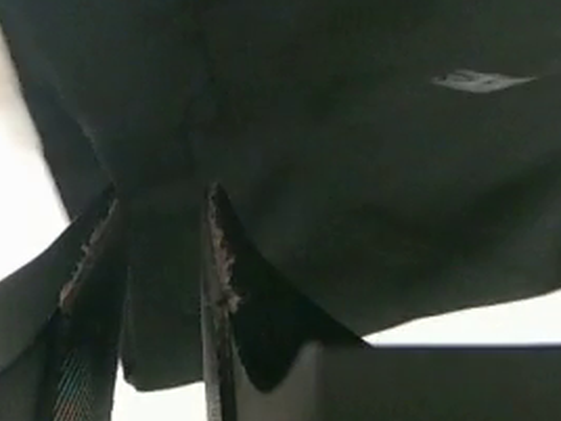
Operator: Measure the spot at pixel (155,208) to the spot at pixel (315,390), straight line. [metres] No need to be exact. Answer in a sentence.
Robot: The distance separating the spot at pixel (155,208) and the spot at pixel (315,390) is roughly 0.14 meters.
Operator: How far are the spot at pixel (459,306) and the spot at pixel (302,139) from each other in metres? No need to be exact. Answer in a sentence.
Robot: The vector from the spot at pixel (459,306) to the spot at pixel (302,139) has a length of 0.08 meters.
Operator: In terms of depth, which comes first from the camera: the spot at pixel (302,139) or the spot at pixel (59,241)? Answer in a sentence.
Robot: Depth-wise, of the spot at pixel (302,139) and the spot at pixel (59,241), the nearer is the spot at pixel (59,241).
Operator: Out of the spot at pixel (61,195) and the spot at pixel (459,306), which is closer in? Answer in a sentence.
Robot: Checking the spot at pixel (61,195) against the spot at pixel (459,306), the one with less depth is the spot at pixel (61,195).
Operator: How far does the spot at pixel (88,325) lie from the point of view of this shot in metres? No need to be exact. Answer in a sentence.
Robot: The depth of the spot at pixel (88,325) is 0.09 meters.
